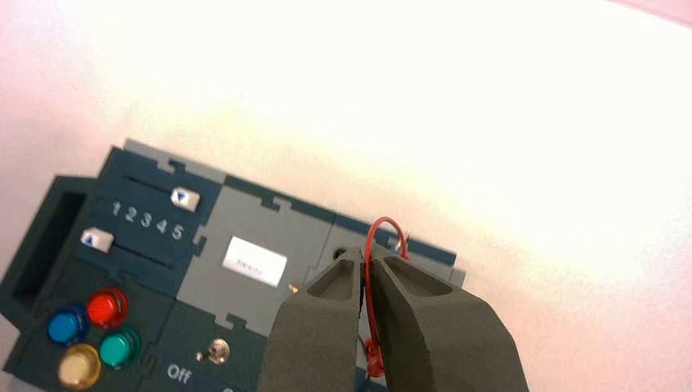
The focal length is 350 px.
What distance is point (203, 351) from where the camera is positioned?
0.882ft

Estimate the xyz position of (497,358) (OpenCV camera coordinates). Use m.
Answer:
(0.032, 0.033, 0.070)

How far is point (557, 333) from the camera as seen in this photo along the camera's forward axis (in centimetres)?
33.1

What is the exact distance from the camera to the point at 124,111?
0.41 metres

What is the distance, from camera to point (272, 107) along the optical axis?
394 mm

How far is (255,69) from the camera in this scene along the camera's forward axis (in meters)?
0.40

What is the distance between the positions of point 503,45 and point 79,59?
506 millimetres

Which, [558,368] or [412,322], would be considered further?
[558,368]

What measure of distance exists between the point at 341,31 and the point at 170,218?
0.28 m

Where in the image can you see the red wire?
(370, 286)

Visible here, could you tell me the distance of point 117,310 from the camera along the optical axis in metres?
0.27

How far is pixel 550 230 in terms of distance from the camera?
1.141 ft

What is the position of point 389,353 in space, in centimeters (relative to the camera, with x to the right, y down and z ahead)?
(1.5, 4.8, 10.7)

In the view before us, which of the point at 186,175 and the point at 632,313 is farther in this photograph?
the point at 632,313

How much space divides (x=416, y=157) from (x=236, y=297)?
0.23m

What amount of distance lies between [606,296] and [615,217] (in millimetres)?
79

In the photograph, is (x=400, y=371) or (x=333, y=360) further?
(x=400, y=371)

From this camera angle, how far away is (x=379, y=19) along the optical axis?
15.84 inches
